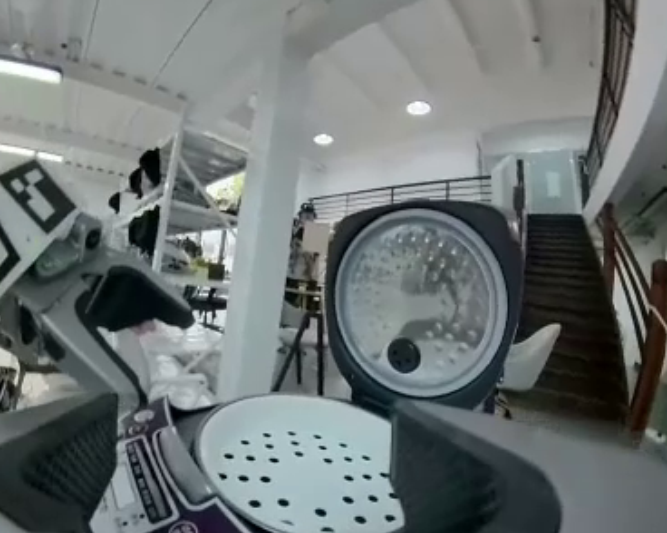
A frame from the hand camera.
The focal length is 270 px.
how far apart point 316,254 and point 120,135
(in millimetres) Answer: They're about 3360 millimetres apart.
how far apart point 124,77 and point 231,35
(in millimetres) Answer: They're about 1268 millimetres apart.
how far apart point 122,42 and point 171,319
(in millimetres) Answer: They're about 2683 millimetres apart.
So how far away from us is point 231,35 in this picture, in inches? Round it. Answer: Estimated at 63 inches.
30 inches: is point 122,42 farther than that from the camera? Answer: Yes.
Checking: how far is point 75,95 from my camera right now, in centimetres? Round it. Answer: Point 75,95 sits about 185 centimetres away.
